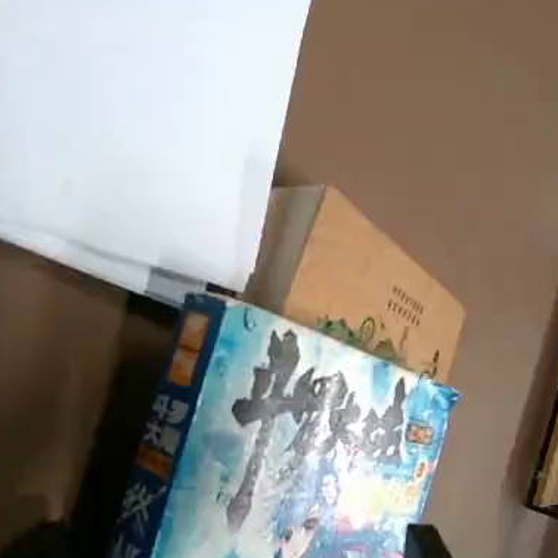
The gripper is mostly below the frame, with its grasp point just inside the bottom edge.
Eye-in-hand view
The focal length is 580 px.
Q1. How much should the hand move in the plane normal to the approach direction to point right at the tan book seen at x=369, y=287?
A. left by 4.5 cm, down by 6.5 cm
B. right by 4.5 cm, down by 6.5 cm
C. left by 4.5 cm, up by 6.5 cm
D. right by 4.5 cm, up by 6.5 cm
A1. D. right by 4.5 cm, up by 6.5 cm

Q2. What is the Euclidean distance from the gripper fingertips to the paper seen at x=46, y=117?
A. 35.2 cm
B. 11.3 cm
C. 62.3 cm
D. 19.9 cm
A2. B. 11.3 cm

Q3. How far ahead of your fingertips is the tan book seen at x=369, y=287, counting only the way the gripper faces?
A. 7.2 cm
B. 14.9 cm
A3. A. 7.2 cm

